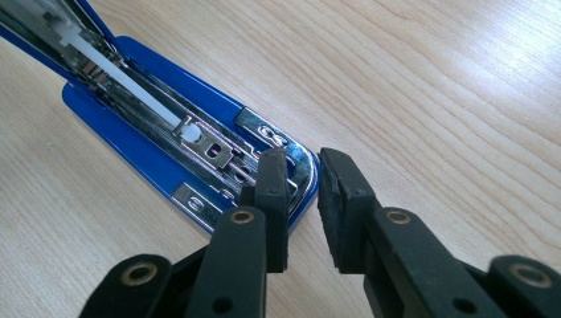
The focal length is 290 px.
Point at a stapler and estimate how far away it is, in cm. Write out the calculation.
Pixel: (192, 138)
Opposite edges: (119, 152), (178, 68)
Span in the image = √((178 - 119)² + (152 - 68)²) = 103 px
Actual span ≈ 5.1 cm
Distance from the camera = focal length × actual span / span in the image = 290 × 5.1 / 103 = 14.4 cm
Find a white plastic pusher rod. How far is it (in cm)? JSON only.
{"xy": [69, 32], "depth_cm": 11.2}
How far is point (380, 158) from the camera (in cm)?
14.7
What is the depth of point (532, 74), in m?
0.165
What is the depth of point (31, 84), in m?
0.156
